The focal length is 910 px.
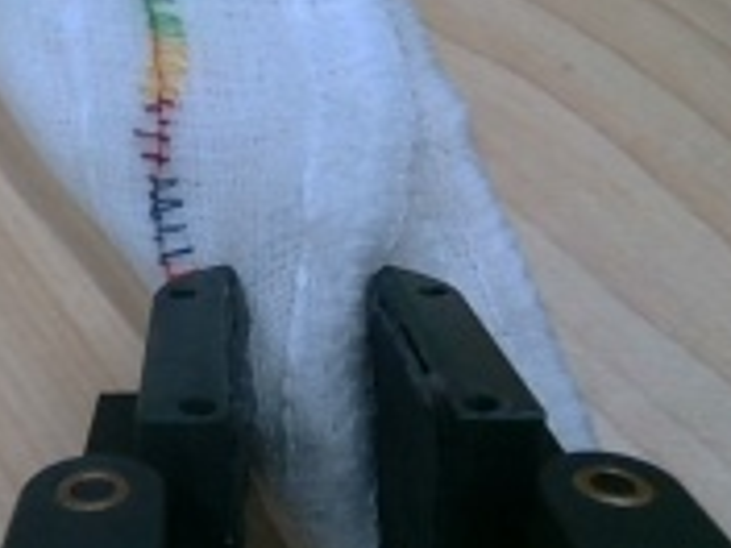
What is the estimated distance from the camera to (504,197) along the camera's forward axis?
0.415 feet

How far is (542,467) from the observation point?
7.1 cm

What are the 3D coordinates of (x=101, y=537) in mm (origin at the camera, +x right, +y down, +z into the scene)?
(-18, 18, 58)

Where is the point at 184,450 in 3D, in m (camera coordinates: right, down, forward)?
(-0.014, 0.013, 0.067)

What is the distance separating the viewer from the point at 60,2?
108 mm

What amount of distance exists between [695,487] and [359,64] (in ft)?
0.220

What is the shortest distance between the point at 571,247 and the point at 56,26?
0.075 m

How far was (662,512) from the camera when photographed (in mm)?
67

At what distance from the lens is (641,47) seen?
147 millimetres

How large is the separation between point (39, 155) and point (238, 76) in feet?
0.101

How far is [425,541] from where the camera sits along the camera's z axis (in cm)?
7.3

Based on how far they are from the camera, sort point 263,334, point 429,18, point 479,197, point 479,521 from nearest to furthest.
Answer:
point 479,521 < point 263,334 < point 479,197 < point 429,18

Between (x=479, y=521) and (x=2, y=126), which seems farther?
(x=2, y=126)

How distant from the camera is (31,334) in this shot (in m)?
0.112

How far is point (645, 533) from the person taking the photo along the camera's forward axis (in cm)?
6.4

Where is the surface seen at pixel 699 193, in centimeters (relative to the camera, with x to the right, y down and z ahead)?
(4.7, -1.2, 13.8)

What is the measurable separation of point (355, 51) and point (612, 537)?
0.221 feet

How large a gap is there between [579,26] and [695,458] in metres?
0.068

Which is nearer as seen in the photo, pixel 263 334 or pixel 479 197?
pixel 263 334

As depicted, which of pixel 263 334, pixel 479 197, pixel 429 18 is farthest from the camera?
pixel 429 18

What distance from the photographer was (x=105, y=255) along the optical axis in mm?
108

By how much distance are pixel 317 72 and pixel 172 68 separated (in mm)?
17

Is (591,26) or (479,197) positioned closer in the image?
(479,197)
